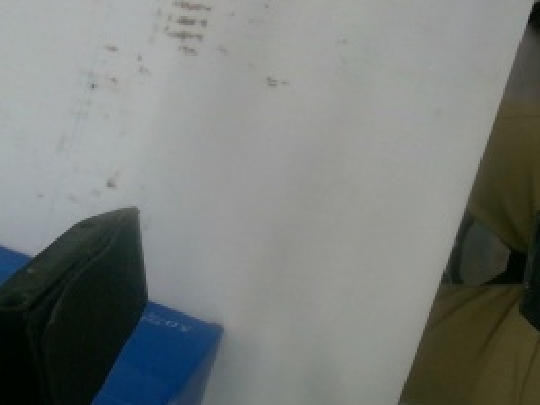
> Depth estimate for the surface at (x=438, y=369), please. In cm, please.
Its depth is about 45.8 centimeters.
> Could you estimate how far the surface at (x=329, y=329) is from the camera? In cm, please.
Maybe 33.1 centimeters.
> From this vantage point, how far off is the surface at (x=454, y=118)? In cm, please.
The depth is 31.9 centimeters.
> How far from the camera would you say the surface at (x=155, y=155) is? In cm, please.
Around 34.2 centimeters.
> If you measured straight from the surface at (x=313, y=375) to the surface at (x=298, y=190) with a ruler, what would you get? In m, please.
About 0.139 meters, straight-line.
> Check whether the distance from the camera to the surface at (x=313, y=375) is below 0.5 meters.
yep
